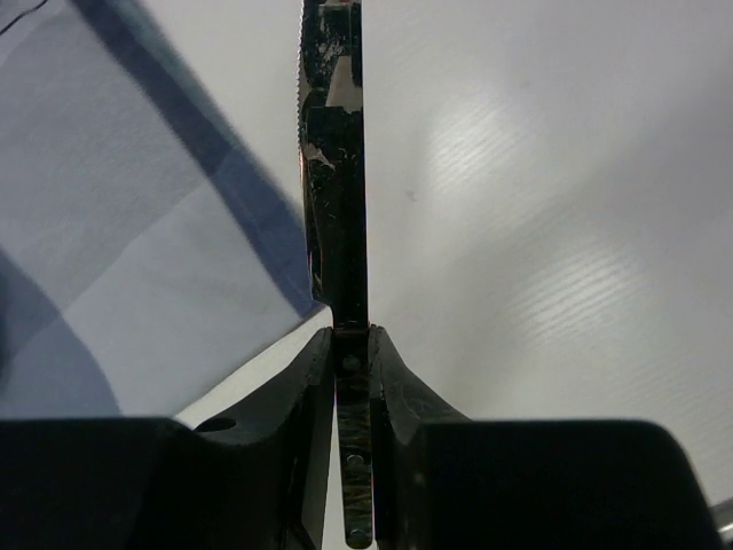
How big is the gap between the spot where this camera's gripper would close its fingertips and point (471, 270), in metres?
0.133

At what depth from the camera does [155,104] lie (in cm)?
27.9

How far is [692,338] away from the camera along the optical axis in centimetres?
24.8

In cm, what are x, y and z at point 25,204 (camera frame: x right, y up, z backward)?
(-23.1, 5.0, -30.2)

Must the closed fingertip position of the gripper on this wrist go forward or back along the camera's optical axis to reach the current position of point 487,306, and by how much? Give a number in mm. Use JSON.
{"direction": "forward", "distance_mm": 115}

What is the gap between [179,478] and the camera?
3.5cm

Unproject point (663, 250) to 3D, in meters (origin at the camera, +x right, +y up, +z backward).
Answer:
(0.161, 0.015, -0.245)

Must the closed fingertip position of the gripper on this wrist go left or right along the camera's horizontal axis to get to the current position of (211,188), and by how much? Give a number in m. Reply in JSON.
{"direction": "left", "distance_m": 0.092}

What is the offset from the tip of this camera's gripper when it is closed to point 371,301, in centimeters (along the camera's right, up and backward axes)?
(0.7, 0.5, -12.6)

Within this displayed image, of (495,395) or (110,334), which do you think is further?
(110,334)

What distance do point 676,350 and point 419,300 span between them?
0.477 ft

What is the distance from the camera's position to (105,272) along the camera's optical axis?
0.984 feet

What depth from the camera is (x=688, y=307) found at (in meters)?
0.246

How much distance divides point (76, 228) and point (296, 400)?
0.285 meters

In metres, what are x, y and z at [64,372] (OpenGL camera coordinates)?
(-0.216, -0.067, -0.318)

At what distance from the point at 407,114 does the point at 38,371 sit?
312 millimetres

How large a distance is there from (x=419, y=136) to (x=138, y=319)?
0.217 m

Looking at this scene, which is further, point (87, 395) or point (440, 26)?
point (87, 395)

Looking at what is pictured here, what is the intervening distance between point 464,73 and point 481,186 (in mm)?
62

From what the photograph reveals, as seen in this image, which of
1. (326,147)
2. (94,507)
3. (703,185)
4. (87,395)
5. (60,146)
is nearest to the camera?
(94,507)

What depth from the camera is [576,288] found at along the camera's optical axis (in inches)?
10.04

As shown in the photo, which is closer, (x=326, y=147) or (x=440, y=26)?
(x=326, y=147)

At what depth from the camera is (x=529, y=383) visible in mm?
267

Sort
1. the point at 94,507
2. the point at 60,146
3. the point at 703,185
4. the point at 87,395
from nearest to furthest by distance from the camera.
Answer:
the point at 94,507
the point at 703,185
the point at 60,146
the point at 87,395

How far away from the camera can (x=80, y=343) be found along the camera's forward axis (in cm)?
31.2

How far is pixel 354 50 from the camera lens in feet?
0.345

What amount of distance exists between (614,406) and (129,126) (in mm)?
339
